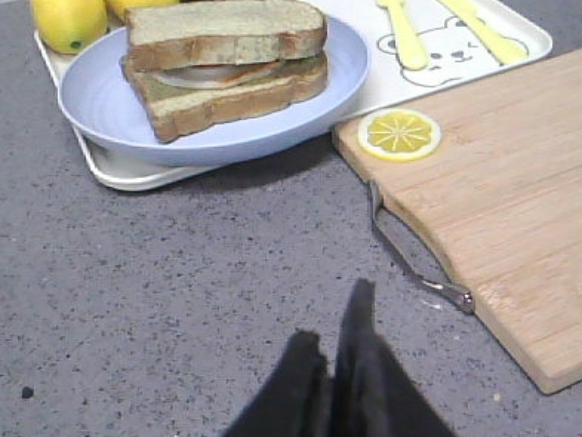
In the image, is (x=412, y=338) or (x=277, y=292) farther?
(x=277, y=292)

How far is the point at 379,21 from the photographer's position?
2.122 ft

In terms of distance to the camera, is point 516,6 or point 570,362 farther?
point 516,6

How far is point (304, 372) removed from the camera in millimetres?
107

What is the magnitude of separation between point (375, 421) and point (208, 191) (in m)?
0.403

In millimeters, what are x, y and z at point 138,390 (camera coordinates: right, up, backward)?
(-76, -86, -371)

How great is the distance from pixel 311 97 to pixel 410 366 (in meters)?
0.236

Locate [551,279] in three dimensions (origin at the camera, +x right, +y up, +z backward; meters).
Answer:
(0.141, -0.033, -0.385)

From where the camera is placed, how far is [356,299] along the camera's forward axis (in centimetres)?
13.1

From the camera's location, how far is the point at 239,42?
48.5 centimetres

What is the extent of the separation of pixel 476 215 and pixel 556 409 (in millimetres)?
127

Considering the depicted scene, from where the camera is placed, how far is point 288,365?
0.110 metres

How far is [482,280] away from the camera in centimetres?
38.7

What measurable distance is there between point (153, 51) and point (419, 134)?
0.598ft

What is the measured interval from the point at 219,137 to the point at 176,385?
19.3 cm

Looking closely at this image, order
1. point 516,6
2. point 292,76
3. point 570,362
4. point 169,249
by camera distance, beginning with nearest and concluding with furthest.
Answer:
point 570,362 → point 169,249 → point 292,76 → point 516,6

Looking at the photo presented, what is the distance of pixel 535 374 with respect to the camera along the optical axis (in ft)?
1.140

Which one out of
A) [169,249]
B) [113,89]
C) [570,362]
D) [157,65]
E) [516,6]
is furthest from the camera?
[516,6]

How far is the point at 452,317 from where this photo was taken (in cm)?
38.8

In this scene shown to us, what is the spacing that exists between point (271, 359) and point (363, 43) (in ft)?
0.860

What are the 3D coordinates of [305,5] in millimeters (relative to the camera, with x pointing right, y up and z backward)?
(12, 162, -554)

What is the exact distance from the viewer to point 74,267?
1.450ft
